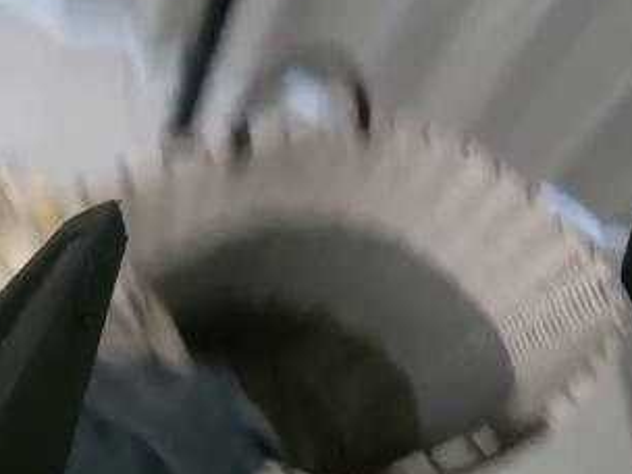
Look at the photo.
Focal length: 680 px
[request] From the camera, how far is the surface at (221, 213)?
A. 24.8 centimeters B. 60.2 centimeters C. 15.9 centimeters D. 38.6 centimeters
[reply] B
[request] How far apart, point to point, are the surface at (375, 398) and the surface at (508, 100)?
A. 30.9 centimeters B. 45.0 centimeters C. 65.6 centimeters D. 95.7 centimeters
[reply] C
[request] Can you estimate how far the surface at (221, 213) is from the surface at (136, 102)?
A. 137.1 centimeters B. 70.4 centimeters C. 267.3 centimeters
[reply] B
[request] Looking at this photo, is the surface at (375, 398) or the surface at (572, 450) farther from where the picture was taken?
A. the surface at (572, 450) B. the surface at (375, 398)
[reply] A
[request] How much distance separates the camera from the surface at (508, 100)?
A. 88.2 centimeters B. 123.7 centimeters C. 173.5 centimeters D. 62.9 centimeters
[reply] B
